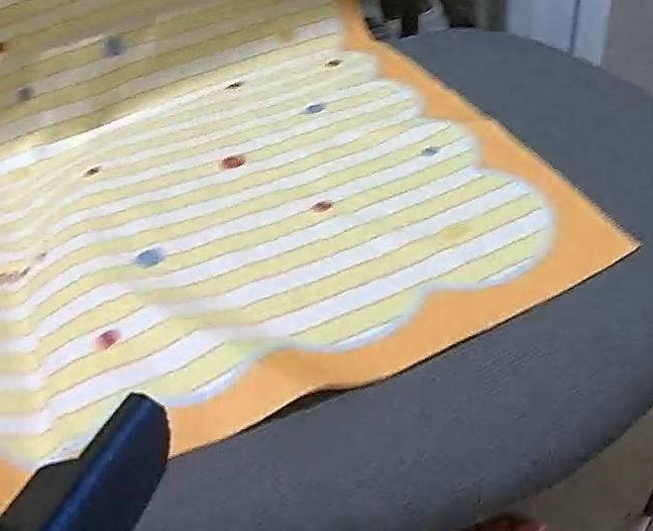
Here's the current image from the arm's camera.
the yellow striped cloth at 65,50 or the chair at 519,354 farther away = the yellow striped cloth
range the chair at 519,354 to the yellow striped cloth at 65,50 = 37.9 centimeters
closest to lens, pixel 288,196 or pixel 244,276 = pixel 244,276
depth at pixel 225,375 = 26.1 centimeters
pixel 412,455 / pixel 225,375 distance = 8.5 centimeters
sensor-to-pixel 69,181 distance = 39.8 centimeters
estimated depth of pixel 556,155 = 34.9 centimeters
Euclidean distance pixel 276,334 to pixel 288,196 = 10.6 centimeters
